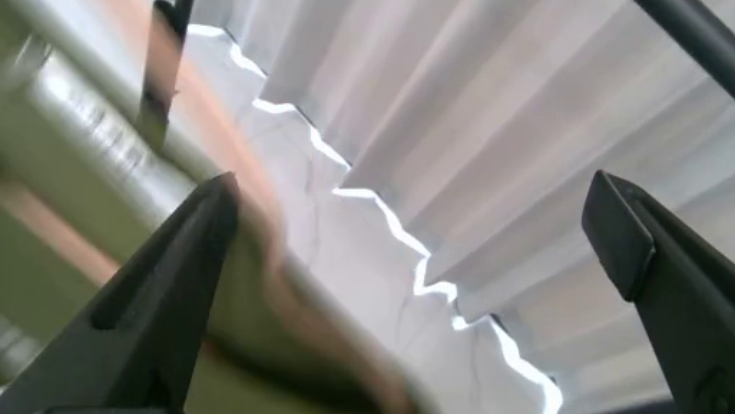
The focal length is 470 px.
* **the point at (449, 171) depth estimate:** 1.32 m
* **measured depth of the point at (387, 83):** 1.32 m
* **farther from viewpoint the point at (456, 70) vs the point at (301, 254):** the point at (301, 254)
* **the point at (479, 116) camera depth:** 1.19 m
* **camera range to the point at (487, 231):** 1.30 m
